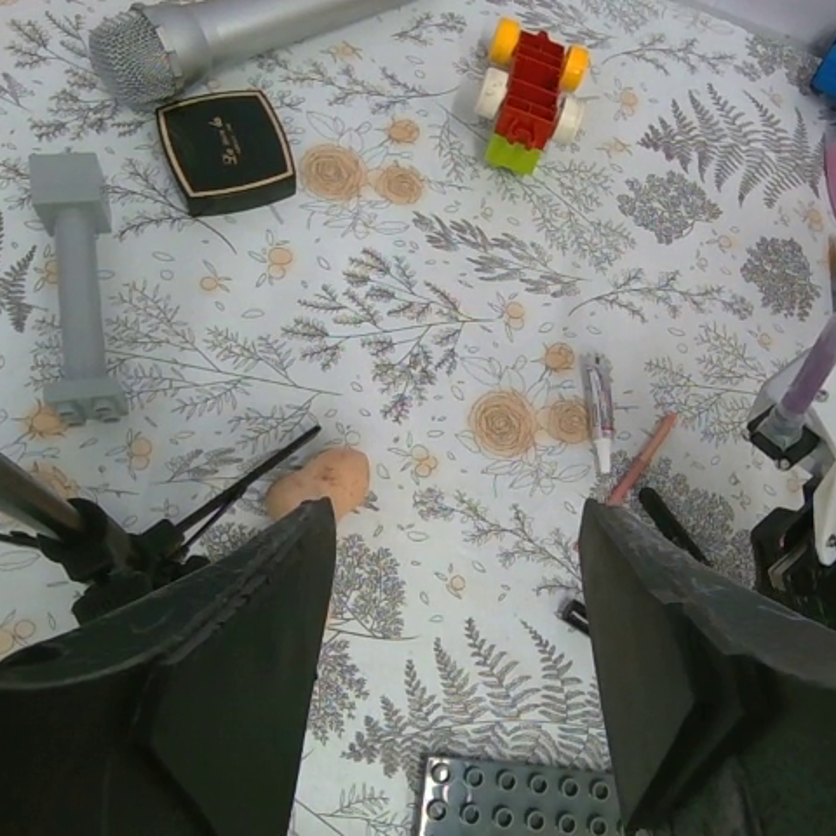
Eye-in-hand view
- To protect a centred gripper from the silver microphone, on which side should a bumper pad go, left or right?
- left
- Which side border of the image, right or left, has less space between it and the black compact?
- left
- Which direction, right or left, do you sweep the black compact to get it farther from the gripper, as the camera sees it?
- left
